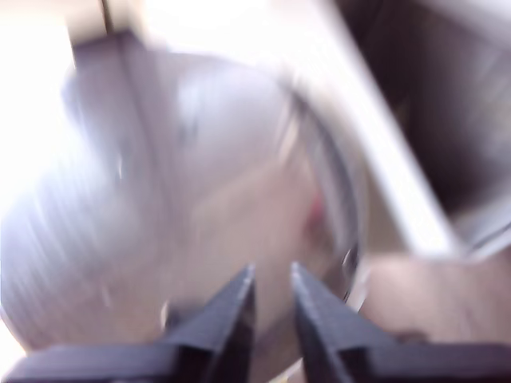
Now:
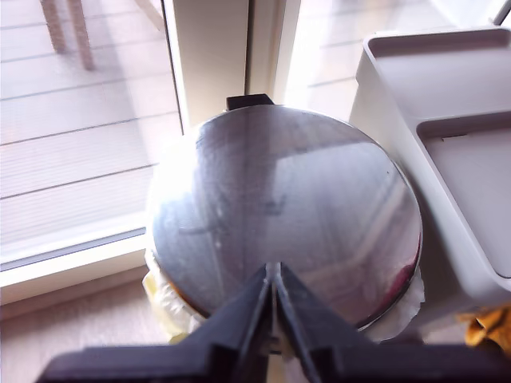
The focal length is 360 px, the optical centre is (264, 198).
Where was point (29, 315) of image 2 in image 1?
out of view
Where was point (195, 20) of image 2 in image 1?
out of view
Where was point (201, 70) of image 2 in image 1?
out of view
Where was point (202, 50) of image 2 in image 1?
out of view
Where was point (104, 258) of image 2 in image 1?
out of view
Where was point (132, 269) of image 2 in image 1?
hidden
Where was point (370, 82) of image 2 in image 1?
out of view
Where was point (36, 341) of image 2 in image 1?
out of view
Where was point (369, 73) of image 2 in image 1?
out of view
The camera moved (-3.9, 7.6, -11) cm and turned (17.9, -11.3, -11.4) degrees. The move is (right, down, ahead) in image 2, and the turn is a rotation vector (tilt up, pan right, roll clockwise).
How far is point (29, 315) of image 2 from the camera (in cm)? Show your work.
In image 1: out of view, so can't triangulate
Depth: about 95.4 cm
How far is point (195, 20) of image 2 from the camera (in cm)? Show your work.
In image 1: out of view, so can't triangulate
Depth: about 48.9 cm
